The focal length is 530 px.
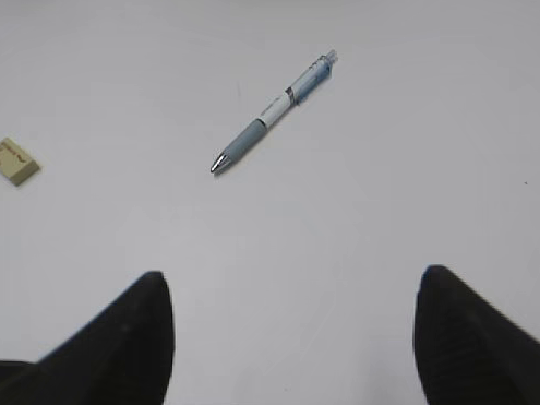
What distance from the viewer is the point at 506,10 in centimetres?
44.4

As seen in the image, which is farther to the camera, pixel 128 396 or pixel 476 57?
pixel 476 57

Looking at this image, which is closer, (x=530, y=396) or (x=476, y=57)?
(x=530, y=396)

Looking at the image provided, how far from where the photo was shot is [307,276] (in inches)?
13.47

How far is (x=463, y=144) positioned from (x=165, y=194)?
217mm

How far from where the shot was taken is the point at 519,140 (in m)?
0.381

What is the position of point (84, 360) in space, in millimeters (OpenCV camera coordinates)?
(-28, 24, 84)

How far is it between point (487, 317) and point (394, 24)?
15.55 inches

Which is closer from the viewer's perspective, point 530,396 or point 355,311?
point 530,396

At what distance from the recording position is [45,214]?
37.8 centimetres

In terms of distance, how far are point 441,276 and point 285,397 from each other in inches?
8.73

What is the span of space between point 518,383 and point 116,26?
1.492 ft

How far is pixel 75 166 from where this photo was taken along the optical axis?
395 millimetres

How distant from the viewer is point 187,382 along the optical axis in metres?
0.317

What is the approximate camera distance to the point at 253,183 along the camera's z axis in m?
0.378

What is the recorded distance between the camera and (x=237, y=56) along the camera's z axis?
437 mm

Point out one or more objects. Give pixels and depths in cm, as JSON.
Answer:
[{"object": "blue pen", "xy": [275, 110], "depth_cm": 39.7}, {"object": "eraser", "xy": [12, 159], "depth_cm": 38.8}]

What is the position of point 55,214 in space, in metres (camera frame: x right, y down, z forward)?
(-0.146, 0.008, 0.377)
